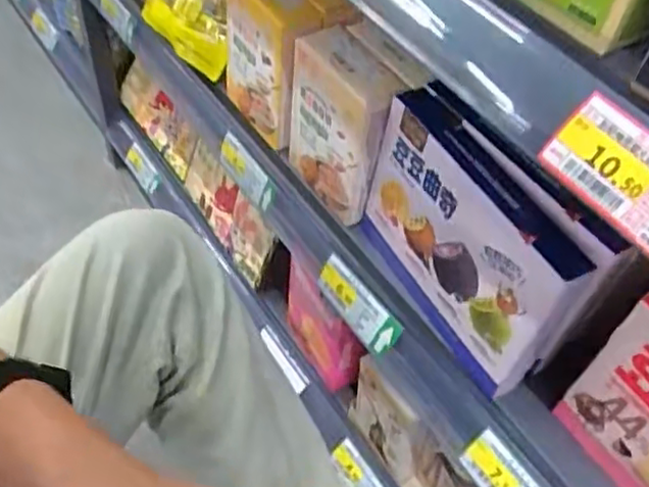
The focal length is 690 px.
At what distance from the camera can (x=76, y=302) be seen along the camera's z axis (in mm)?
533

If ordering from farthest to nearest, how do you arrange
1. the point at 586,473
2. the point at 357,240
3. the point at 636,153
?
the point at 357,240
the point at 586,473
the point at 636,153

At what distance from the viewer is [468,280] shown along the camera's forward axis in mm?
495

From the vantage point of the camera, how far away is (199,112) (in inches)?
30.42

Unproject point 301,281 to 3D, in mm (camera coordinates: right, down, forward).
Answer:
(-25, 40, 728)

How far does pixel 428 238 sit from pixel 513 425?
152mm

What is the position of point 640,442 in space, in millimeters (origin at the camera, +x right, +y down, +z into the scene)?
(201, 127, 444)

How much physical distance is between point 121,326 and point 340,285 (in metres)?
0.188

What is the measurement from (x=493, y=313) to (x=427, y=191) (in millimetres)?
100

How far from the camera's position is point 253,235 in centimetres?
86.8

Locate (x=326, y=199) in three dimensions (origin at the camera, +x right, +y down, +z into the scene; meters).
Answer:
(0.001, -0.040, 0.634)

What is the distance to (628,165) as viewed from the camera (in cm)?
30.2

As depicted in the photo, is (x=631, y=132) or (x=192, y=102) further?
(x=192, y=102)

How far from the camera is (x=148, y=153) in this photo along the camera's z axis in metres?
1.062

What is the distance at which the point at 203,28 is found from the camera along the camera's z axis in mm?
731

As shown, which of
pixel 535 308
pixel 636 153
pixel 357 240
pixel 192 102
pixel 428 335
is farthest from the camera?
pixel 192 102

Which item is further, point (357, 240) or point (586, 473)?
point (357, 240)

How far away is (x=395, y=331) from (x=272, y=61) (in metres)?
0.259

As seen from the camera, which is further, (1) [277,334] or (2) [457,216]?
(1) [277,334]

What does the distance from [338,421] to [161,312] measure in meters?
0.329

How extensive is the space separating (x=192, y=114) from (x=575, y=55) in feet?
1.691

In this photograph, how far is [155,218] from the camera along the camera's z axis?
0.583 m

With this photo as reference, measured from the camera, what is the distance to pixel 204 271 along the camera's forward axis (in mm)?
566
